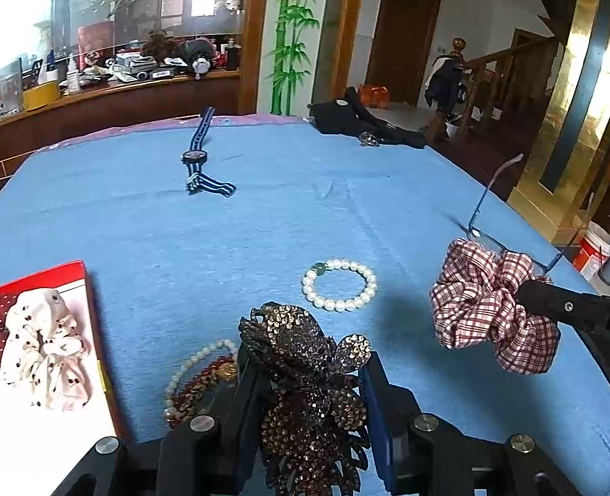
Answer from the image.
Estimate the camera's range to the striped watch near x=200, y=158. (in meters)
about 0.474 m
depth from camera for the red tray near x=94, y=336
(in meters)
about 0.193 m
How far would I have to move to get from the blue worktop near x=160, y=241 to the plaid scrunchie near x=492, y=315 in a straight line? (in meters)
about 0.312 m
What is the distance between the white dotted scrunchie near x=44, y=347 and the striped watch near x=200, y=158, measured point to point? (in meters)
about 0.376 m
For the white dotted scrunchie near x=44, y=347 and the blue worktop near x=160, y=241, whose distance to the camera is larger?
the blue worktop
How far away does the point at x=168, y=369 sit from the point where this was shot? (in meters)
about 0.211 m
Check whether the plaid scrunchie near x=492, y=315 lies at a greater depth than the point at x=133, y=412. Answer yes or no.
no
How far would I have to move to get from the red tray near x=94, y=336 to the point at x=440, y=103 in a straight line? (in meters)
about 3.198 m
